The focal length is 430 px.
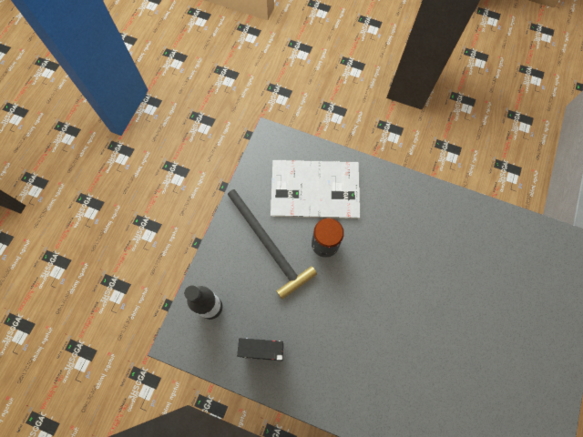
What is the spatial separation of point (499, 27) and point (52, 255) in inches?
106.84

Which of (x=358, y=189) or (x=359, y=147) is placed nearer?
(x=358, y=189)

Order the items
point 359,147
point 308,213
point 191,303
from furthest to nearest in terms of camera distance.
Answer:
point 359,147, point 308,213, point 191,303

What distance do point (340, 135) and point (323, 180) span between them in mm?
1140

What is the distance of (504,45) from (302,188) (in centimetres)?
196.4

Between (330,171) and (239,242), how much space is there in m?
0.32

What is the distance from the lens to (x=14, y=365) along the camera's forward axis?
1888mm

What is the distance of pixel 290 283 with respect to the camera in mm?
1086

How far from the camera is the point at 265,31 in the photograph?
248.4 centimetres

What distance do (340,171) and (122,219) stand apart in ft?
4.36

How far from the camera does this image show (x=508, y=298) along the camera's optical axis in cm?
110.4

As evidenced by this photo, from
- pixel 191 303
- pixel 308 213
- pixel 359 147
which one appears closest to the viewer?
pixel 191 303

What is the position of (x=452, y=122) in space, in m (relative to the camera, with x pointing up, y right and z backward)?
(0.513, 0.858, -2.301)

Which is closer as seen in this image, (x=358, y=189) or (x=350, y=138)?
(x=358, y=189)

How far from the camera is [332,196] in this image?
117.8 centimetres

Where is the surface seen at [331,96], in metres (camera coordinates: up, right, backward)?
(0.667, 0.216, -2.347)

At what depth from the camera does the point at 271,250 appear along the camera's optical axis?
43.85 inches

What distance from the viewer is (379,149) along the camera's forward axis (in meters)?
2.24

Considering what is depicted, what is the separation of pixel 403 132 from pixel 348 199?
1253 mm

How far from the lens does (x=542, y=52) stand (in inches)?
96.59

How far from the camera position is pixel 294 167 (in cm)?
120.6

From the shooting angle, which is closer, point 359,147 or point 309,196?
point 309,196

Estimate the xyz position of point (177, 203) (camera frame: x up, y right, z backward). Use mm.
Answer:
(75, -567, -2138)
